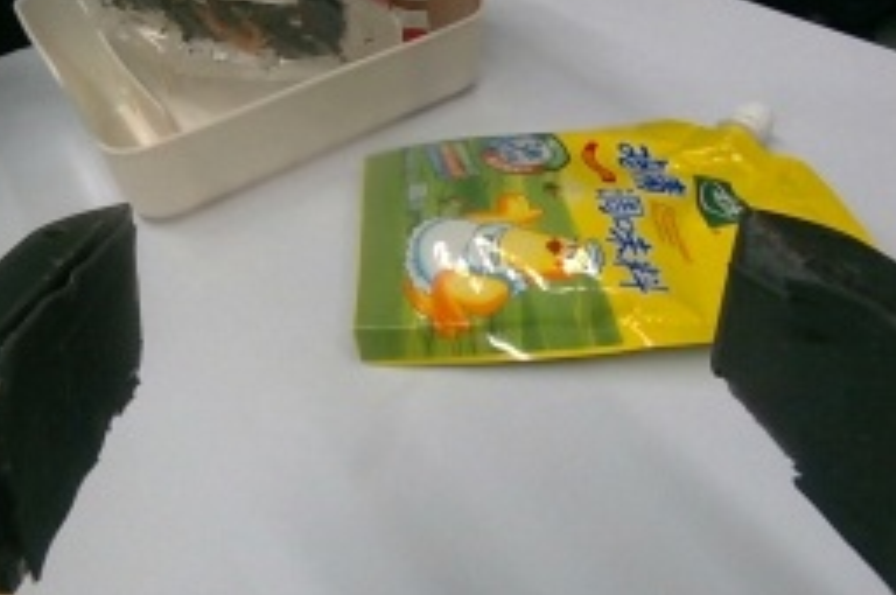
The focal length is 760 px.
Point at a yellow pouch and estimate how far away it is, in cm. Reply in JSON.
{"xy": [547, 243], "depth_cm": 30.8}
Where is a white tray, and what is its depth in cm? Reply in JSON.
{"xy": [190, 155], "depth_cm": 36.6}
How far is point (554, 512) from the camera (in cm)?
24.4
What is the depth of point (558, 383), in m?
0.28
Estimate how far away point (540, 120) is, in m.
0.41
